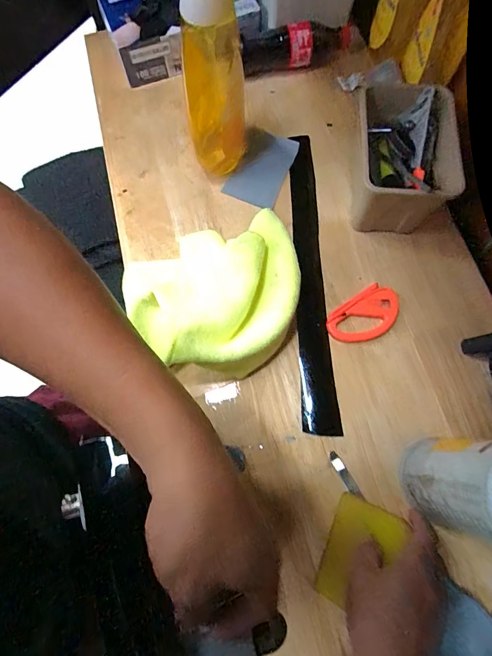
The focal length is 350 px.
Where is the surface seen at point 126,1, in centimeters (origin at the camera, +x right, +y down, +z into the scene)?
(-17.7, -48.4, 51.9)

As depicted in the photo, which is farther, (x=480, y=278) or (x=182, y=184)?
(x=182, y=184)

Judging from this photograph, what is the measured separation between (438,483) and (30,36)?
0.959 meters

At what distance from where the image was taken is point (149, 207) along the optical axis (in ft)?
1.594

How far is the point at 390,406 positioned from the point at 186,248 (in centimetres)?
31.0

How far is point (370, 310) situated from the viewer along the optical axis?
1.435 feet

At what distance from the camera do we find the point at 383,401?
41.6 cm

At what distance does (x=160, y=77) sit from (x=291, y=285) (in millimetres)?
417

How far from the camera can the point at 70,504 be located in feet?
0.886

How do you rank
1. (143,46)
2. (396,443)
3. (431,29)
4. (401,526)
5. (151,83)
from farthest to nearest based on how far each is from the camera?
(151,83)
(143,46)
(431,29)
(396,443)
(401,526)

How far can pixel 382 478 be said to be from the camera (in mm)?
376

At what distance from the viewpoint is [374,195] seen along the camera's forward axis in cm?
39.2

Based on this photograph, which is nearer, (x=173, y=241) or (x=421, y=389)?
(x=421, y=389)

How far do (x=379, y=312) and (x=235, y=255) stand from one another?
0.193 meters

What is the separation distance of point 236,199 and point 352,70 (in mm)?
278

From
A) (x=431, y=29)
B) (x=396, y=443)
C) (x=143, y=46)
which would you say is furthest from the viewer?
(x=143, y=46)

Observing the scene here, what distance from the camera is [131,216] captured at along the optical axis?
0.482 metres

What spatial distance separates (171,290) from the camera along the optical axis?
1.362 feet

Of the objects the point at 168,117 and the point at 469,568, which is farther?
the point at 168,117

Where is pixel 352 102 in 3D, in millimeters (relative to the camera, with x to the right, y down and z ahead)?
(161, -341, 529)

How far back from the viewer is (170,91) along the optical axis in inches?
21.26

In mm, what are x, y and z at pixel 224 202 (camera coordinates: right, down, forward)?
(-30, -176, 491)

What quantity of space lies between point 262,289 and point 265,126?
280mm
